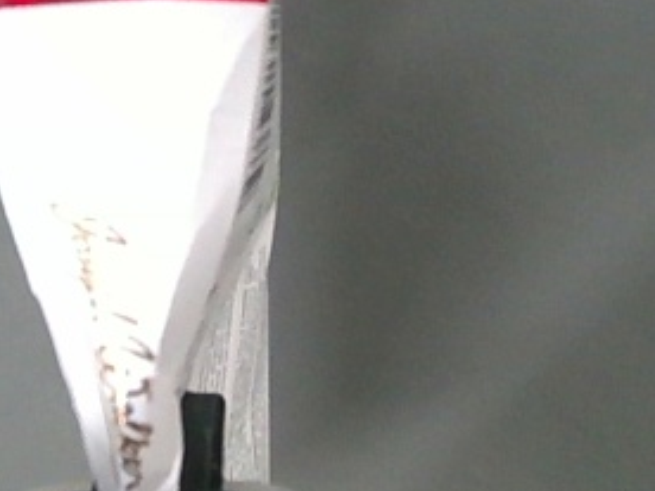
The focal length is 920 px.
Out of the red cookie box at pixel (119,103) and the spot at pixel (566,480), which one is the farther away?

Farther: the spot at pixel (566,480)

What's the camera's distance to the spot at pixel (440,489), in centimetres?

I'd estimate 42.5 centimetres.

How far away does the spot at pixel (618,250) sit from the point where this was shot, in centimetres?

Depth: 41.0 centimetres.

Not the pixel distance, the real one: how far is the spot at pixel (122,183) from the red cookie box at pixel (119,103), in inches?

Around 0.4 inches.

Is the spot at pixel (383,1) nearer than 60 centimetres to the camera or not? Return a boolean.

True

